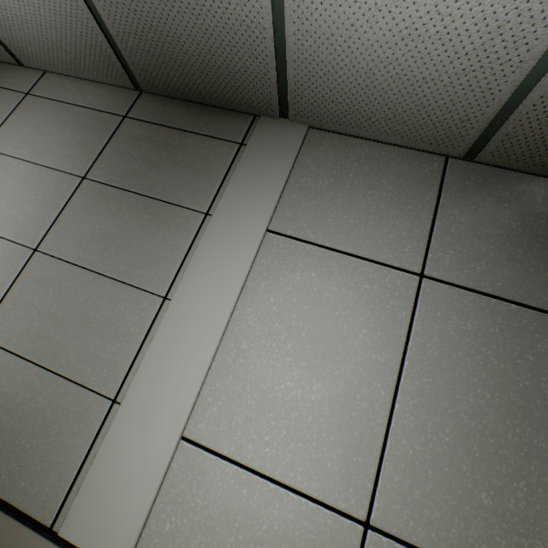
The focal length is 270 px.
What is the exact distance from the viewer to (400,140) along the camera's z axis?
1449 mm

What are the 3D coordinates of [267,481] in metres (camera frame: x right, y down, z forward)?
(-0.02, 0.80, 1.06)

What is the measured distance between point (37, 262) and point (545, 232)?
2.54m

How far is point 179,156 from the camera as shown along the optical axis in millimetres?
1607

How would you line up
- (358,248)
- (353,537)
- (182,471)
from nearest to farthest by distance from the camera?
(353,537), (182,471), (358,248)

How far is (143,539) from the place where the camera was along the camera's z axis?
103 centimetres

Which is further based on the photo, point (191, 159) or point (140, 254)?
point (191, 159)

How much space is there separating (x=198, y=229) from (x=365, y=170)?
3.10ft

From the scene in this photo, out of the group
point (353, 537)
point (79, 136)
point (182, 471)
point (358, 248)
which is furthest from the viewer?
point (79, 136)

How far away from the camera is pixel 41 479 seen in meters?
1.12

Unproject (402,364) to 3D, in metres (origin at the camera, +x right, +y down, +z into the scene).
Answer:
(0.54, 0.38, 1.15)

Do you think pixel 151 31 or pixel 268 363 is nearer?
pixel 268 363

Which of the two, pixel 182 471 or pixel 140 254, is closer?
pixel 182 471

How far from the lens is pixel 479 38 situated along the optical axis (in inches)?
38.1

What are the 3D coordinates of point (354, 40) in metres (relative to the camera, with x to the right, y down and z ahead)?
(0.33, -0.94, 1.11)

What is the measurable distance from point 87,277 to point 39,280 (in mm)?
262

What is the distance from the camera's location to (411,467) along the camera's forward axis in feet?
3.39

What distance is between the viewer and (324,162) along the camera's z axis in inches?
59.6

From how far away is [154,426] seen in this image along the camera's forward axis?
1.13 metres

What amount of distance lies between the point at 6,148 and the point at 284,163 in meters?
1.79

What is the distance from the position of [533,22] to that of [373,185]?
726mm

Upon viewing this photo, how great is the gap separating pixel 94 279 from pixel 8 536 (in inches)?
40.5

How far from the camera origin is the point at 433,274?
4.14ft
